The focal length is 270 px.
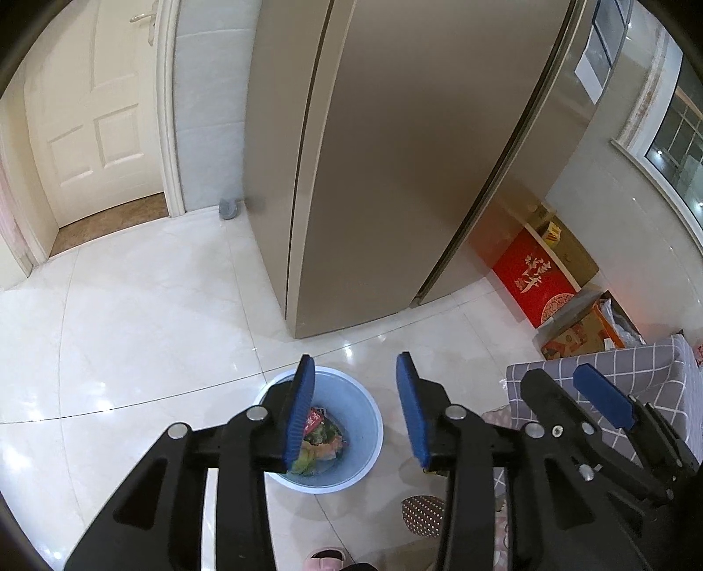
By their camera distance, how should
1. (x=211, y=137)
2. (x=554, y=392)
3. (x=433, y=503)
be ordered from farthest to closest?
(x=211, y=137) → (x=433, y=503) → (x=554, y=392)

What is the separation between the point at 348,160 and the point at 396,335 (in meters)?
0.64

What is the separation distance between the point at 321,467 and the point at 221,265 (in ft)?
2.43

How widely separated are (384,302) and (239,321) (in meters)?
0.45

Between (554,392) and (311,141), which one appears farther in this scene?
(311,141)

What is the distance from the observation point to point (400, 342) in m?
0.88

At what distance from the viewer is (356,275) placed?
62.4 cm

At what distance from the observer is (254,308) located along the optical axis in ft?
2.72

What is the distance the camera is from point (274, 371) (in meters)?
0.73

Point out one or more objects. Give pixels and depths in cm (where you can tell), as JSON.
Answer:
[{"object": "tall bronze fridge", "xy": [396, 154], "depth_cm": 38.2}, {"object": "white door", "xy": [97, 110]}, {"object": "pale blue trash bin", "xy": [365, 422], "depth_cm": 50.5}]

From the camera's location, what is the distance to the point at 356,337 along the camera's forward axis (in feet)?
2.80

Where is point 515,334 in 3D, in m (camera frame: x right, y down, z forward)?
(0.713, 0.181, 1.032)

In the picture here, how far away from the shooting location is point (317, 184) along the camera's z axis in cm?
37.7

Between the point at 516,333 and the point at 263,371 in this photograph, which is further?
the point at 516,333

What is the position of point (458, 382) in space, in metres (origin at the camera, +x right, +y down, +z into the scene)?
(0.354, 0.301, 0.834)

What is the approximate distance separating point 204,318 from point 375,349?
0.55 meters

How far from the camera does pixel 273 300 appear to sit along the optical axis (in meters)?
0.86

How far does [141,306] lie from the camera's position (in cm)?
71.7
